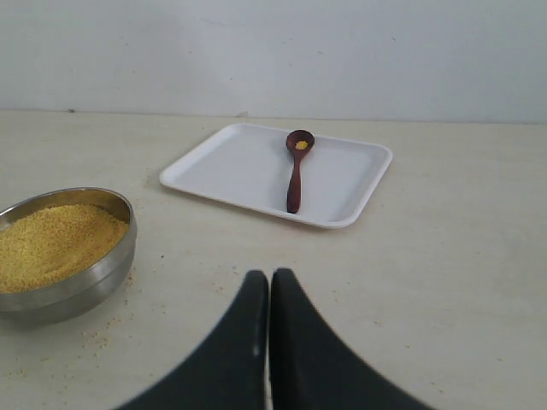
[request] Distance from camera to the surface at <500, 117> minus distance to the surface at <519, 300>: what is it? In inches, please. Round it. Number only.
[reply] 11
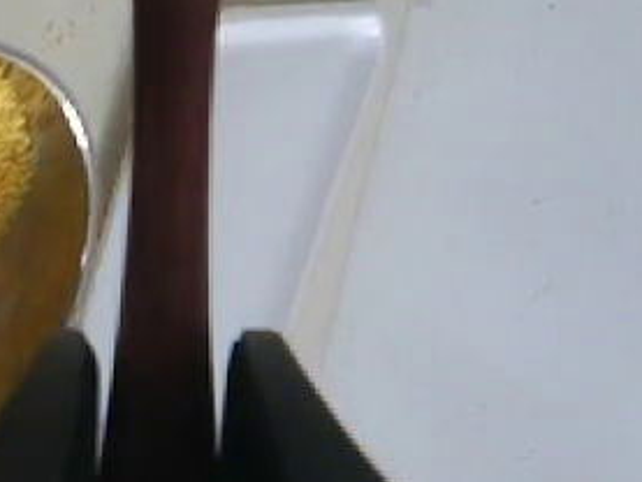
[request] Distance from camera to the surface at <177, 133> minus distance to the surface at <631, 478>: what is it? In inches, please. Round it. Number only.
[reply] -20
